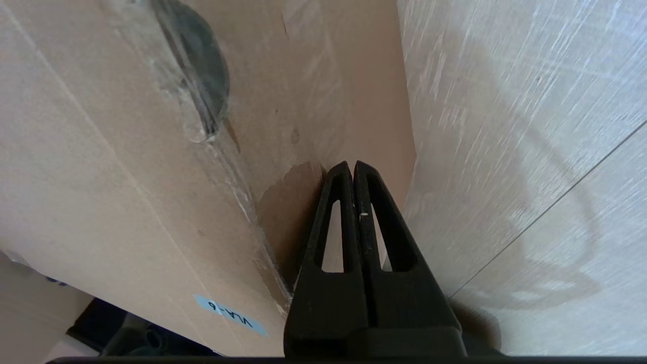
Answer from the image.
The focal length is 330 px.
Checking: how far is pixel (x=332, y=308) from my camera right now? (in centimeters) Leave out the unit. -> 7.2
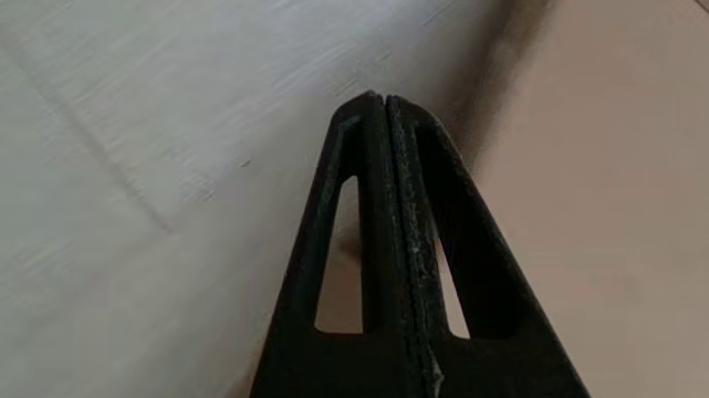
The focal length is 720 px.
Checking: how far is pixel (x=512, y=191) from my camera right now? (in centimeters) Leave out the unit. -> 38.2
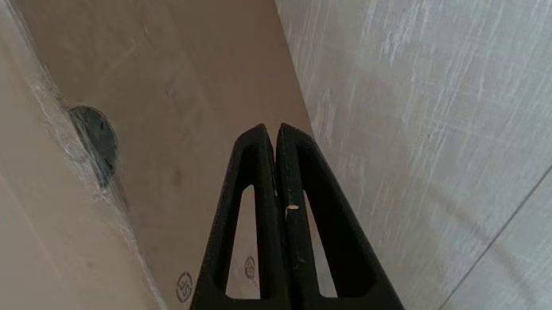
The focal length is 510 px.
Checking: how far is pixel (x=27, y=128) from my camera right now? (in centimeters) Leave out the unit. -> 13.8
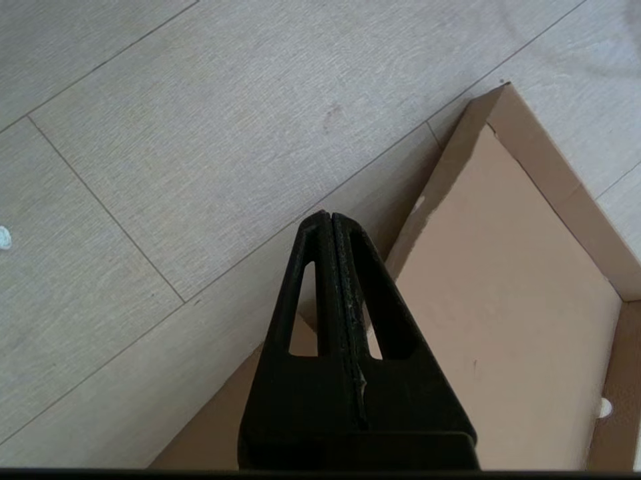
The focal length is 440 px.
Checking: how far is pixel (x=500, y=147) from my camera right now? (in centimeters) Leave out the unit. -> 46.7
